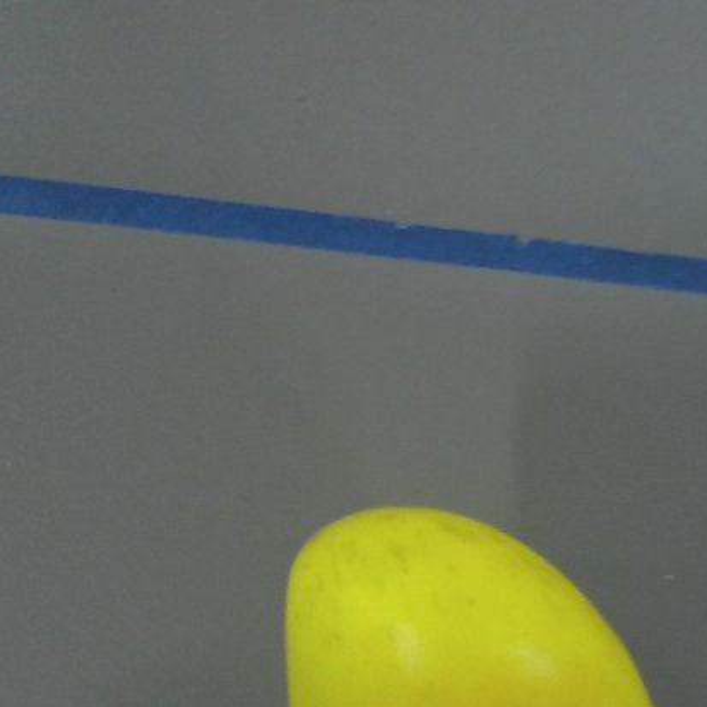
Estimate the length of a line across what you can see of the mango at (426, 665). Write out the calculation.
Real size ≈ 7.0 cm
Edge pixels: (288, 665), (634, 665)
Size in pixels = 634 − 288 = 346 px
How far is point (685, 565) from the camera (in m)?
0.223
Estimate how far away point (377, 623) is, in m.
0.152
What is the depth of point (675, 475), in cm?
22.2
